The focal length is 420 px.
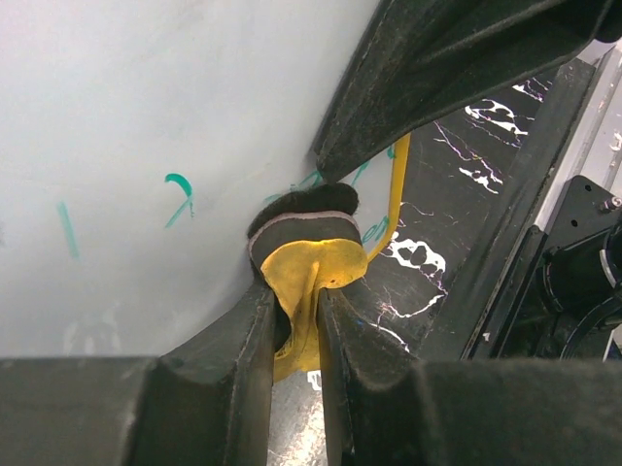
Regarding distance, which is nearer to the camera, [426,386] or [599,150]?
[426,386]

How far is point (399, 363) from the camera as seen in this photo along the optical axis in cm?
7.6

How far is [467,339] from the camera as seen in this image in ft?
0.971

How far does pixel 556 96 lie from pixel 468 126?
0.362 feet

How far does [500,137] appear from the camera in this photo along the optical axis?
1.207 feet

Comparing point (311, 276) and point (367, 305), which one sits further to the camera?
point (367, 305)

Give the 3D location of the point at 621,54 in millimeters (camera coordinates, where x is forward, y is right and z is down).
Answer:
(439, 321, -185)

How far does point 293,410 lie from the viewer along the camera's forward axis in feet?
0.834

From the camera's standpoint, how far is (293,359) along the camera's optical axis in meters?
0.140

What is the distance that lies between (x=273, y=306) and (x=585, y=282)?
0.243 m

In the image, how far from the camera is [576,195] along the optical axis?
0.353 m

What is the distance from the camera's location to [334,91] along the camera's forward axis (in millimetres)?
105

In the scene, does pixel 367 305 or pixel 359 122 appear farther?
pixel 367 305

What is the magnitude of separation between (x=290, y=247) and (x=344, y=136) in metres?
0.034

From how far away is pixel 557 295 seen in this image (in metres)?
0.295

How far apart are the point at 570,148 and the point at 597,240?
0.471 ft

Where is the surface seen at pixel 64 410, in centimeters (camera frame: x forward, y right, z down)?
(3.0, -1.8, 1.3)
